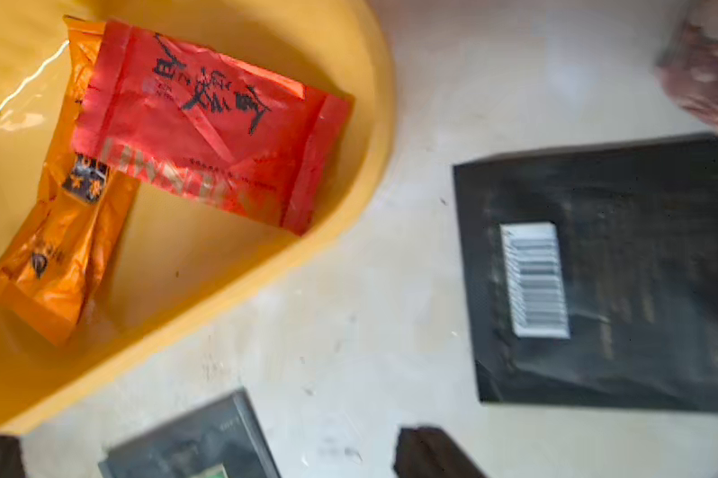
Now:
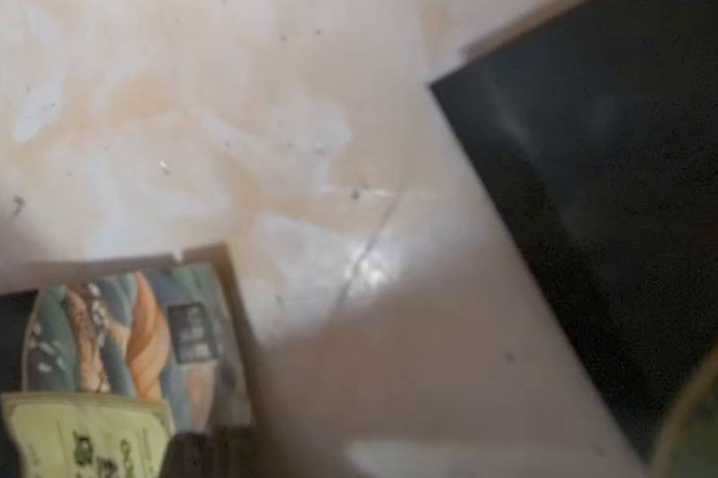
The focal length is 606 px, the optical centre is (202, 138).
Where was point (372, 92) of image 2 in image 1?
[84, 466]
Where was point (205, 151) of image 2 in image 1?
[38, 477]
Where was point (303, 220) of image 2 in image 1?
out of view
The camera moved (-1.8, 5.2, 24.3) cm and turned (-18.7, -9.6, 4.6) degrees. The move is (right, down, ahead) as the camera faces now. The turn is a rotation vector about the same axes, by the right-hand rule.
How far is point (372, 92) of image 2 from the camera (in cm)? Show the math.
Same point in image 1: (84, 466)
Lens distortion: small, but non-square pixels can throw off triangulation
Depth ≈ 7.9 cm
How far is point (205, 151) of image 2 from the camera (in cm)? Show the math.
Same point in image 1: (38, 477)
Lens distortion: small, but non-square pixels can throw off triangulation
Depth ≈ 9.6 cm
